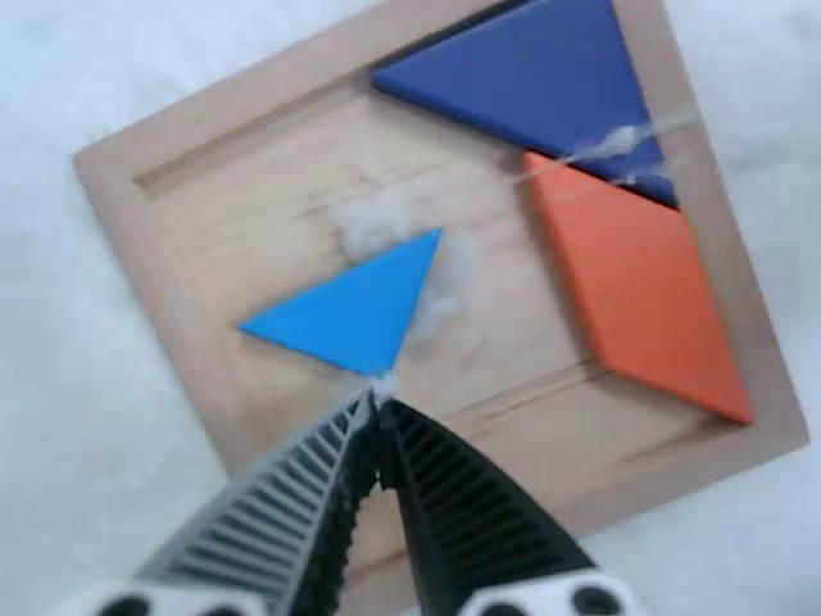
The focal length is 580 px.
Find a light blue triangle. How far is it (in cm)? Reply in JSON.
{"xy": [353, 309], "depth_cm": 12.6}
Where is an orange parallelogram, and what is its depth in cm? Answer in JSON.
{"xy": [635, 289], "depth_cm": 11.9}
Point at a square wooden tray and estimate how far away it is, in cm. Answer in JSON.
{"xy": [123, 166], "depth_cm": 12.0}
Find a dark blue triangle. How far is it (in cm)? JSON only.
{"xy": [533, 71], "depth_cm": 11.5}
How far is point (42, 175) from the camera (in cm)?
12.7
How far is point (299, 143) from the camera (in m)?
0.124
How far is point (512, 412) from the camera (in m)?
0.131
